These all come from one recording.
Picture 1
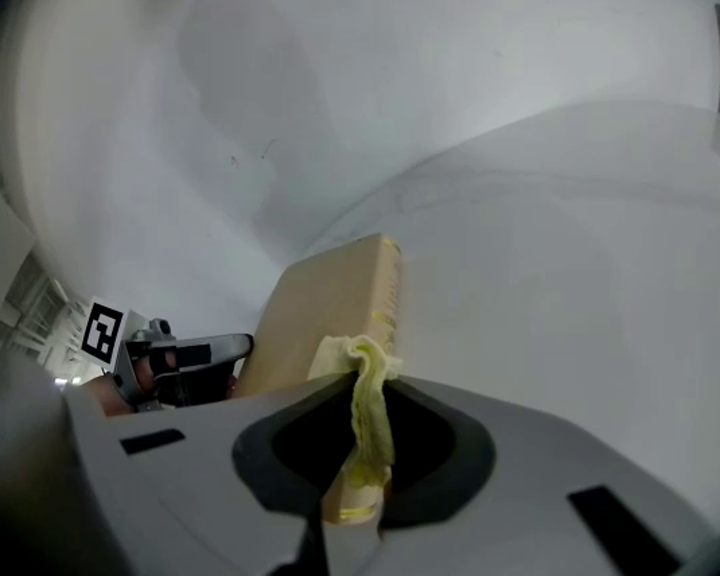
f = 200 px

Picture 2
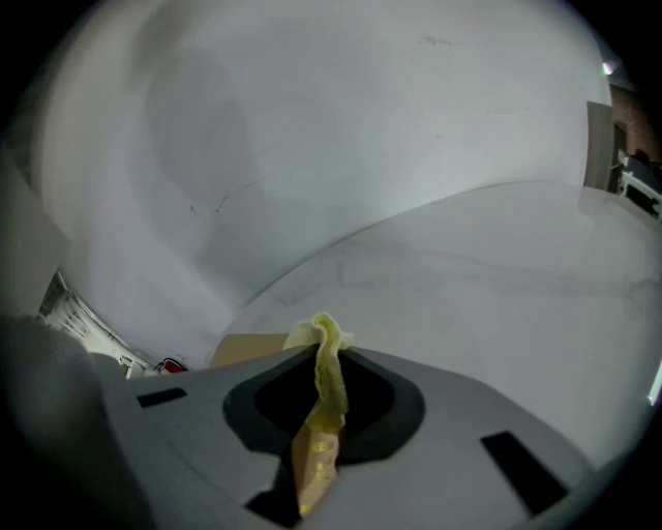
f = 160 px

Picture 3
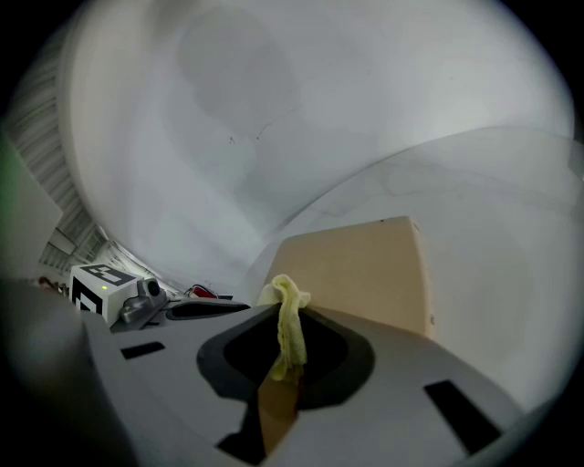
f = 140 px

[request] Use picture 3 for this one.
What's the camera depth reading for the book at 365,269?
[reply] The picture puts the book at 365,269 at a depth of 103 millimeters.
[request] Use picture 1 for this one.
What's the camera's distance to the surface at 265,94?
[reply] The camera's distance to the surface at 265,94 comes out to 244 millimeters.
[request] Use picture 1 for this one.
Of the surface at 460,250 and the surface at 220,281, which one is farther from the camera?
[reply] Between the surface at 220,281 and the surface at 460,250, the more distant from the lens is the surface at 220,281.
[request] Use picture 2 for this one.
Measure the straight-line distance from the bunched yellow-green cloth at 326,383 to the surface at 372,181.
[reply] Taking depth into account, the bunched yellow-green cloth at 326,383 and the surface at 372,181 are 300 millimeters apart.
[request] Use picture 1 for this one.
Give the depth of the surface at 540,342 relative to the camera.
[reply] The surface at 540,342 sits 106 millimeters from the camera.
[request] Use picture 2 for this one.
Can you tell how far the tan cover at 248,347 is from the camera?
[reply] The camera's distance to the tan cover at 248,347 comes out to 151 millimeters.
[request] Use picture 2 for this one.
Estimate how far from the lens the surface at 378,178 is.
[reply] The surface at 378,178 sits 257 millimeters from the camera.
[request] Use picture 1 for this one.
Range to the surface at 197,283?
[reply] The surface at 197,283 appears at a camera distance of 664 millimeters.
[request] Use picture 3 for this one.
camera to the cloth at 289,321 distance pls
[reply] The cloth at 289,321 sits 88 millimeters from the camera.
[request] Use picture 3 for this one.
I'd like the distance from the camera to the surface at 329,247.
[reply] The distance between the lens and the surface at 329,247 is 140 millimeters.
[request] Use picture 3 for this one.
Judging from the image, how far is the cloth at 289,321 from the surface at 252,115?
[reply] In the real scene, the cloth at 289,321 and the surface at 252,115 are separated by 362 millimeters, point to point.
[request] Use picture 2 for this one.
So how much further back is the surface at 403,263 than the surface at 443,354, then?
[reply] Compared with the surface at 443,354, the surface at 403,263 is farther from the lens by 96 millimeters.
